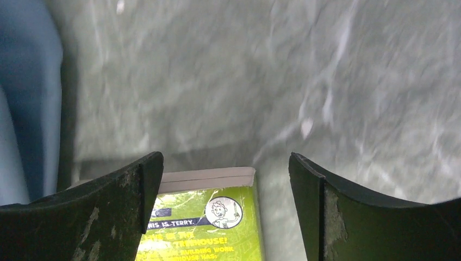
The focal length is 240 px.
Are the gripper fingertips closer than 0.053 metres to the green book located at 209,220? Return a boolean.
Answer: true
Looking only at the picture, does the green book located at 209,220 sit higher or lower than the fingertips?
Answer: The green book located at 209,220 is lower in the picture.
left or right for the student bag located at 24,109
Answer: Left, I think.
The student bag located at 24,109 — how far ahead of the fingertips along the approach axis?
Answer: About 0.009 metres, forward only.
